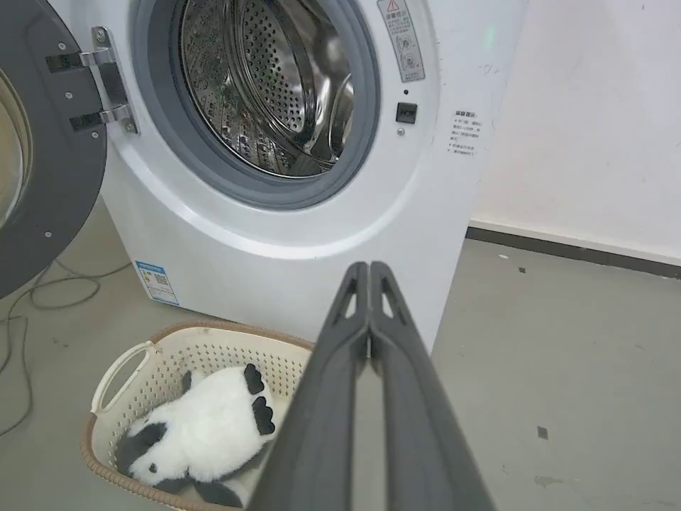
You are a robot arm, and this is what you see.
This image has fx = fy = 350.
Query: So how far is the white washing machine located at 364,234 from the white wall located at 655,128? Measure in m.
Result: 0.733m
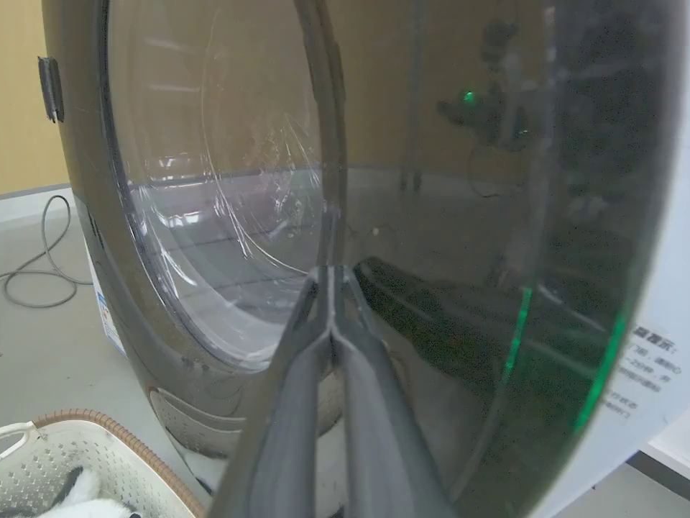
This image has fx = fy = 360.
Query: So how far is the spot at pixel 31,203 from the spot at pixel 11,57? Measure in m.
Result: 0.365m
